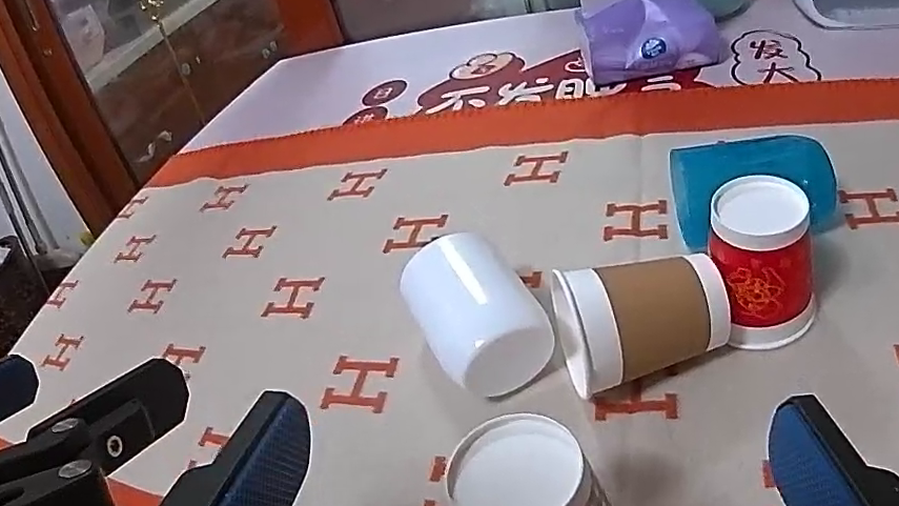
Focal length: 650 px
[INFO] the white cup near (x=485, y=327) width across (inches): 2.5
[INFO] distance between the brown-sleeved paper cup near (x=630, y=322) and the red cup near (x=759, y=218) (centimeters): 8.6
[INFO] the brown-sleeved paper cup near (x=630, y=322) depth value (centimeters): 31.6
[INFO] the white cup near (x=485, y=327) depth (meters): 0.338
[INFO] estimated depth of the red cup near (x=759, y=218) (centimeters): 32.1
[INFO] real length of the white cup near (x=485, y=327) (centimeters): 10.3
